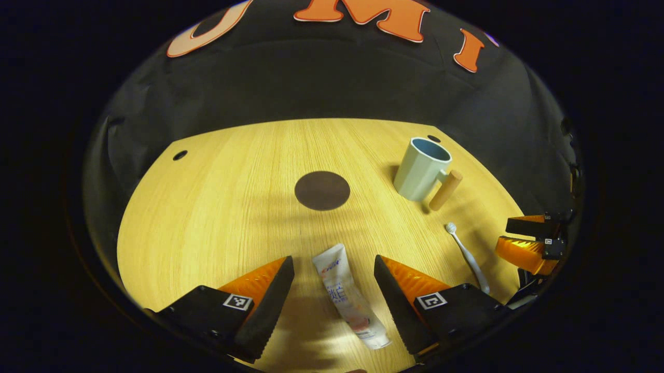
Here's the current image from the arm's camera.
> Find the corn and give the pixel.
I can't tell, because I don't see any corn.
